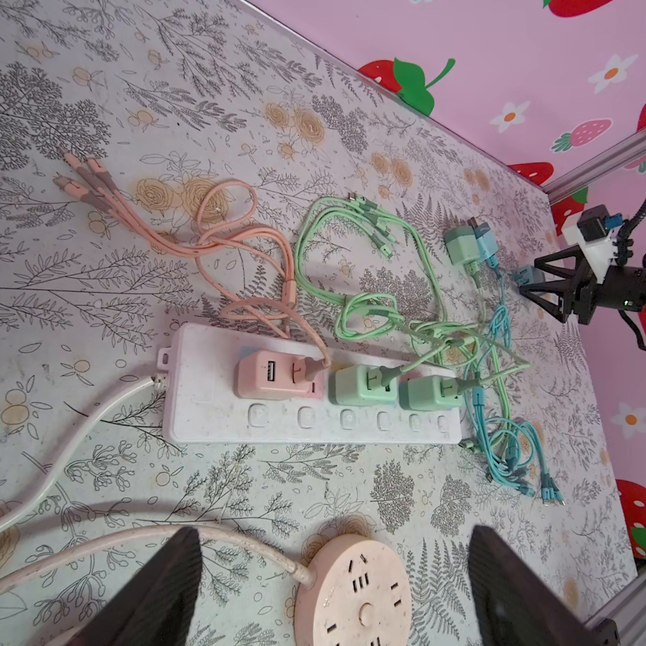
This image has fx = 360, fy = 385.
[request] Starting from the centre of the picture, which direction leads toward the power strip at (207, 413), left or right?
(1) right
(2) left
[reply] (2) left
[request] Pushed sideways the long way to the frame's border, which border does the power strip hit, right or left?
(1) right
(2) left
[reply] (1) right
